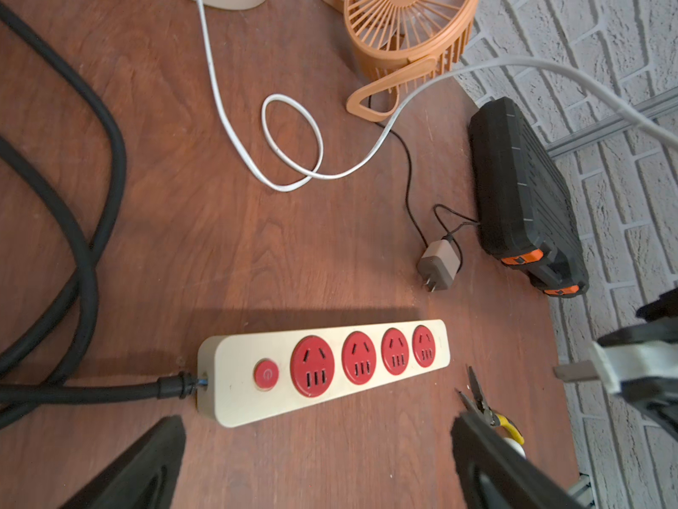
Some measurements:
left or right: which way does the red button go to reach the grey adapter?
Right
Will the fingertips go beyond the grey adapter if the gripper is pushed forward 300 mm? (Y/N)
Y
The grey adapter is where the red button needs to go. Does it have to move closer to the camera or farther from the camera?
Farther
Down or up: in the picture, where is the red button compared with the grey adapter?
Down
